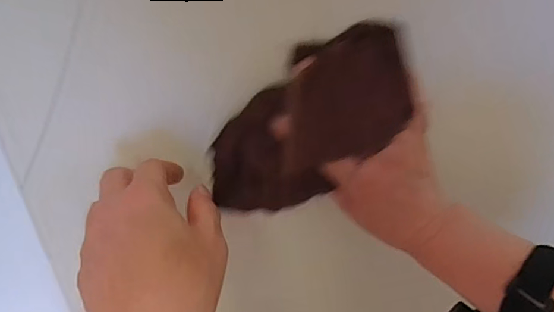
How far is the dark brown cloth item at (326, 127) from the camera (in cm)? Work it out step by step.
Endpoints: (218, 206), (395, 29)
Physical size ≈ 17.0 cm
Size in pixels = √((395 - 218)² + (206 - 29)²) = 250 px
Focal length ≈ 450 px
Distance from the camera = focal length × physical size / size in pixels = 450 × 17.0 / 250 = 30.6 cm
